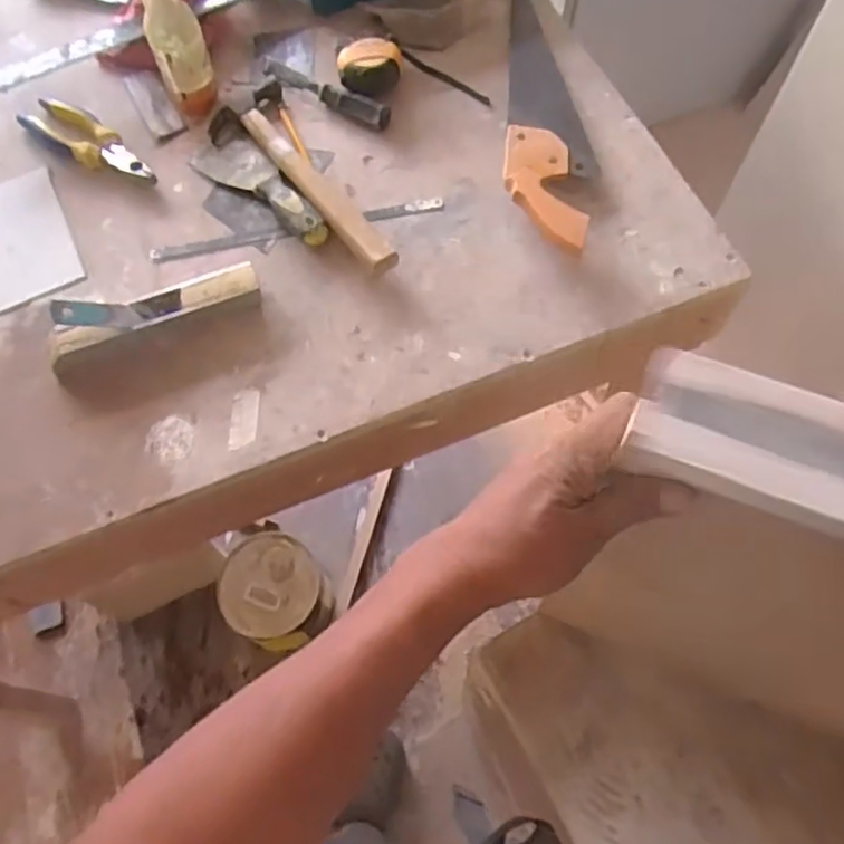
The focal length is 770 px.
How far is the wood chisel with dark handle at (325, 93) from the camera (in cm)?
87.7
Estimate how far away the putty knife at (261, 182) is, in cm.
81.4
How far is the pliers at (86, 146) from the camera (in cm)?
85.5
